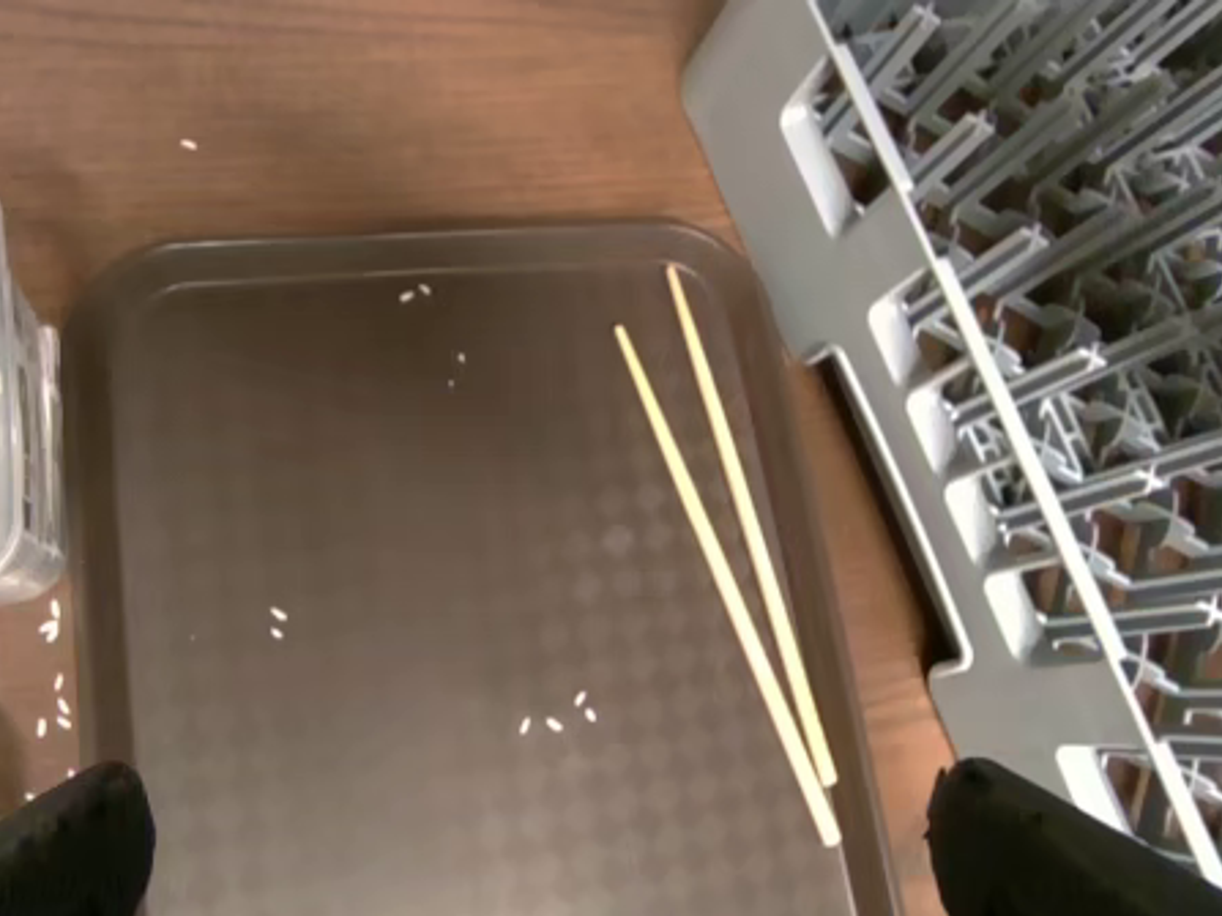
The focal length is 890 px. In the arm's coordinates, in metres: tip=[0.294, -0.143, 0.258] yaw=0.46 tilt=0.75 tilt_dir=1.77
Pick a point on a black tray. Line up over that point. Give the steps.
Black tray: at (348, 479)
Where the gripper would land: (382, 749)
Error right in the picture ≈ -0.020 m
Error up in the picture ≈ 0.105 m
Picture right, in the arm's axes = (cos(yaw), sin(yaw)) = (cos(0.46), sin(0.46)) = (0.896, 0.444)
Picture up, in the arm's axes = (-sin(yaw), cos(yaw)) = (-0.444, 0.896)
Move = error right * picture right + error up * picture up = -0.020 * (0.896, 0.444) + 0.105 * (-0.444, 0.896) = (-0.065, 0.085) m
New position = tip + move = (0.294, -0.143) + (-0.065, 0.085) = (0.229, -0.058) m
Distance to move = sqrt((-0.065)^2 + 0.085^2) = 0.107 m
Lined up already (within 0.02 m)? 0.107 >= 0.02, so no
